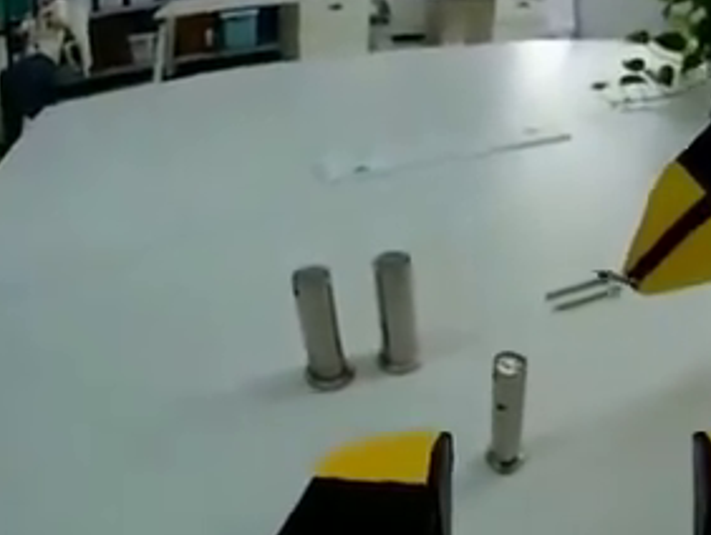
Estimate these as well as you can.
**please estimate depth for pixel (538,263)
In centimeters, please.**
36.4 cm

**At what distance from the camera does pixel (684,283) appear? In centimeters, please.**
16.7 cm

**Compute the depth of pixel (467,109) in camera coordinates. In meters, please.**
0.693 m

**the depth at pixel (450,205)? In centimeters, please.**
45.3 cm

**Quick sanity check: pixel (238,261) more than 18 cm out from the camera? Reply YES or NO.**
YES

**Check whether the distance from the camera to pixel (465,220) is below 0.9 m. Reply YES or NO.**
YES

